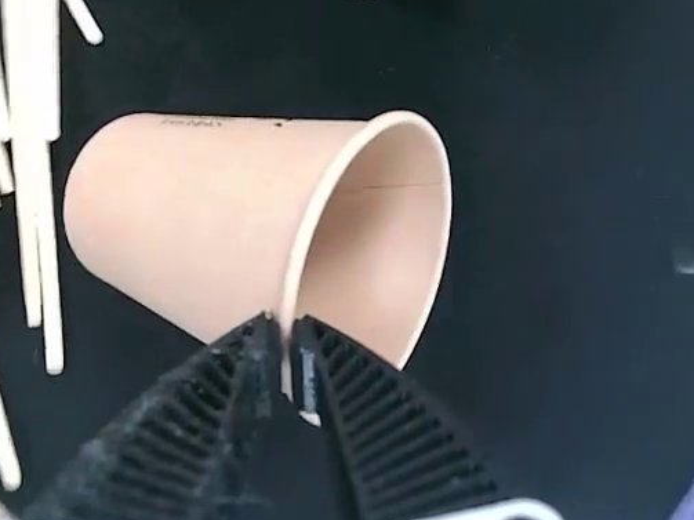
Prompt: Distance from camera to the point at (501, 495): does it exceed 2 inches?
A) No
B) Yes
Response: B

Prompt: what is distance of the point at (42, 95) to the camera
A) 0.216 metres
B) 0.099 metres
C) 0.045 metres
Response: A

